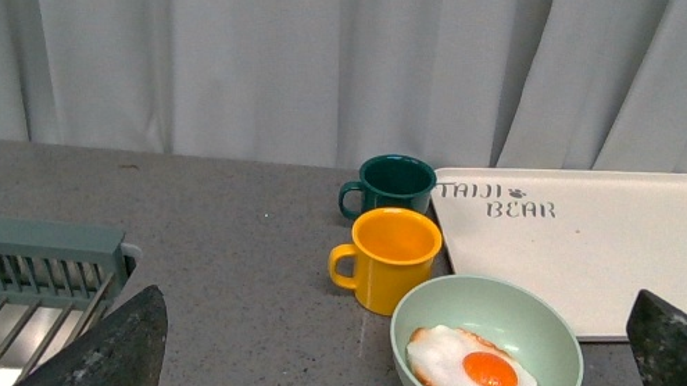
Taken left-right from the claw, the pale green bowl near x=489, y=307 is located 0.11 meters to the right.
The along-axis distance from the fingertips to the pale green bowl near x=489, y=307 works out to 0.26 meters.
